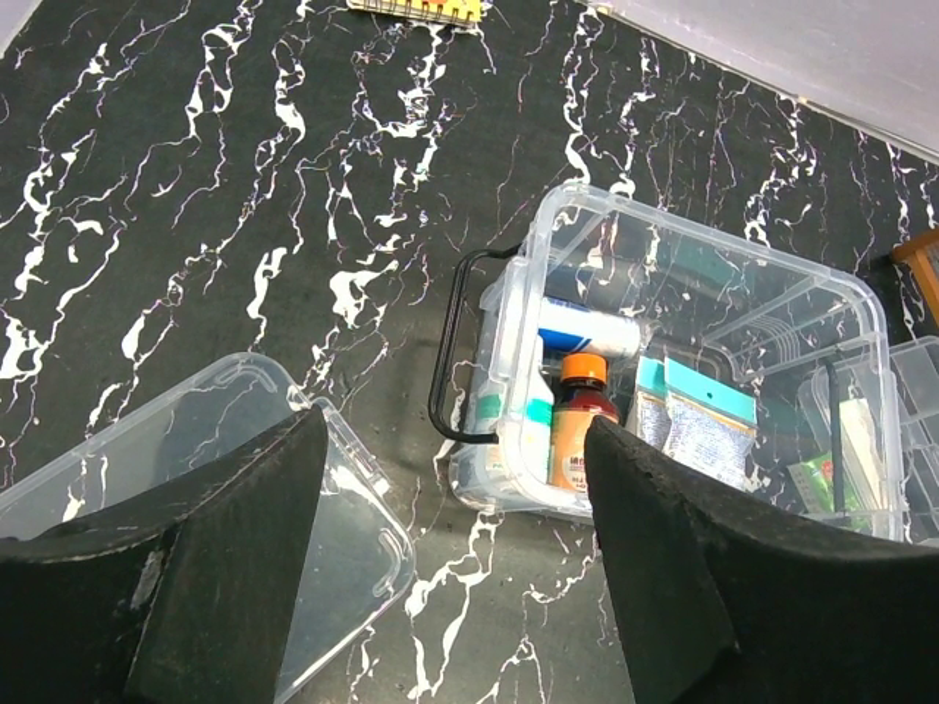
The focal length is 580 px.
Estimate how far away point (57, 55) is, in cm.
37.5
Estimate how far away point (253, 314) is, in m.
0.358
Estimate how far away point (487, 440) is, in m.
0.275
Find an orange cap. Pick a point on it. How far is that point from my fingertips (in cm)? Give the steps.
Where the fingertips would meet: at (451, 429), depth ≈ 14.9 cm
Orange cap: at (581, 365), depth ≈ 36.6 cm
Forward = object depth - fingertip depth = 36.6 - 14.9 = 21.7 cm
Right of the fingertips ≈ 8.0 cm
Down from the fingertips ≈ -1.3 cm
Total distance = sqrt(forward^2 + right^2 + down^2) = sqrt(21.7^2 + 8.0^2 + (-1.3)^2) = 23.2 cm
